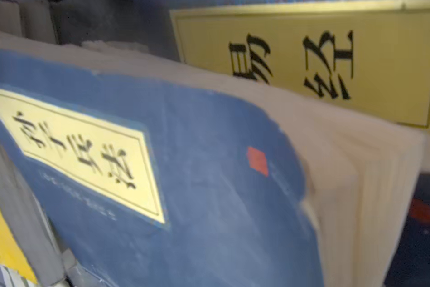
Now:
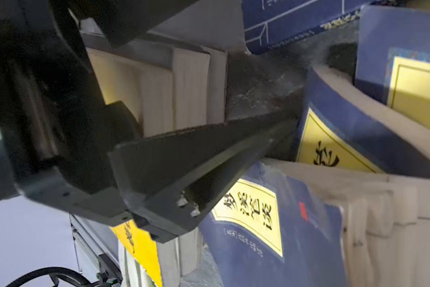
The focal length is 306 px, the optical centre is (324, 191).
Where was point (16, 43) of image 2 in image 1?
out of view
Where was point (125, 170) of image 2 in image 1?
out of view
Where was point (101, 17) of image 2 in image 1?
out of view
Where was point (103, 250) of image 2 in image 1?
out of view
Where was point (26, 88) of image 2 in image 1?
out of view
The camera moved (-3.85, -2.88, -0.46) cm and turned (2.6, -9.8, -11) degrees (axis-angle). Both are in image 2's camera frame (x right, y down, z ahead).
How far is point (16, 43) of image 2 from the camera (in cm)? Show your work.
Same point in image 1: out of view, so can't triangulate
Depth by eye ≈ 10.9 cm
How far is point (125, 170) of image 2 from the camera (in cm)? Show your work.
Same point in image 1: out of view, so can't triangulate
Depth by eye ≈ 10.4 cm
